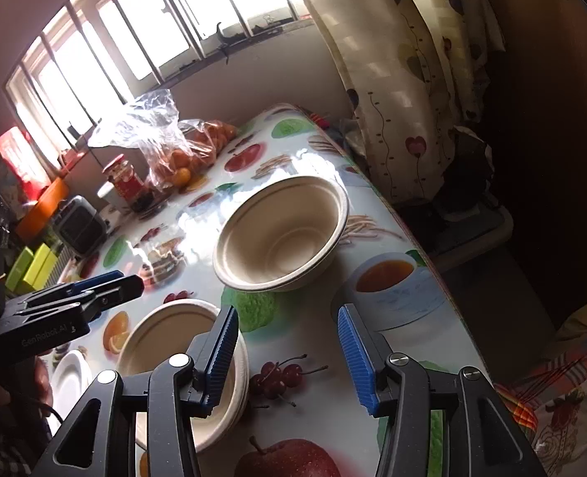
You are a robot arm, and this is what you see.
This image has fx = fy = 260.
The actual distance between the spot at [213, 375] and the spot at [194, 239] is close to 0.304 m.
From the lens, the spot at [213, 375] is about 0.072 m away.
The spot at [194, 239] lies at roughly 0.349 m from the camera.
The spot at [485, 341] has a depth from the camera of 0.429 m.
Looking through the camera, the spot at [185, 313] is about 0.198 m away.
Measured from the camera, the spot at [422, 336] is 0.156 m away.
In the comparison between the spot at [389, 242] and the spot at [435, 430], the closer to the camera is the spot at [435, 430].
